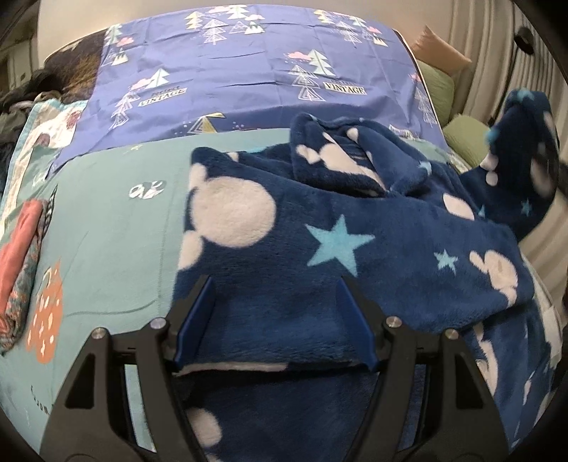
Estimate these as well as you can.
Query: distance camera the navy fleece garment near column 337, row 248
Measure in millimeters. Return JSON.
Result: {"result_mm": 144}
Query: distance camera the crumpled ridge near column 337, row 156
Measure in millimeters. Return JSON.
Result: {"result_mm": 214}
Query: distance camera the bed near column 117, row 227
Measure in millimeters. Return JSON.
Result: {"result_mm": 183}
